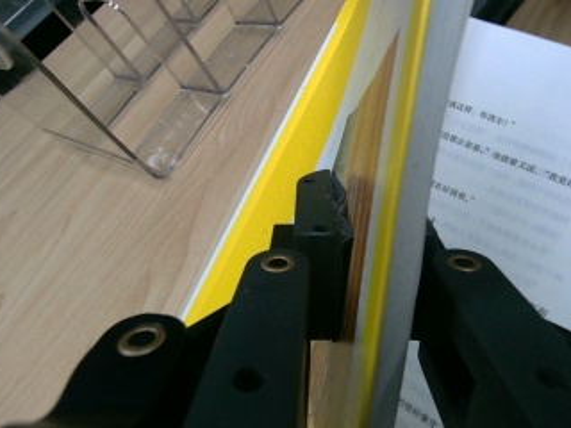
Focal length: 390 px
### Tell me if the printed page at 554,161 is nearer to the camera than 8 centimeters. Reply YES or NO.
NO

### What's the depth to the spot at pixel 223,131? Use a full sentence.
The z-distance from the camera to the spot at pixel 223,131 is 28 centimeters.

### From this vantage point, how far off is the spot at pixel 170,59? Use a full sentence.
The camera is separated from the spot at pixel 170,59 by 30 centimeters.

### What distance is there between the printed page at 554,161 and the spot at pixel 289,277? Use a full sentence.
The direct distance between the printed page at 554,161 and the spot at pixel 289,277 works out to 13 centimeters.

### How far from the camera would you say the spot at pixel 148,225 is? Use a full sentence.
The photo places the spot at pixel 148,225 at a depth of 26 centimeters.

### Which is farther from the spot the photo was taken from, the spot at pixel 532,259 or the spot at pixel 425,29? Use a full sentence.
Out of the spot at pixel 532,259 and the spot at pixel 425,29, the one further from the camera is the spot at pixel 532,259.

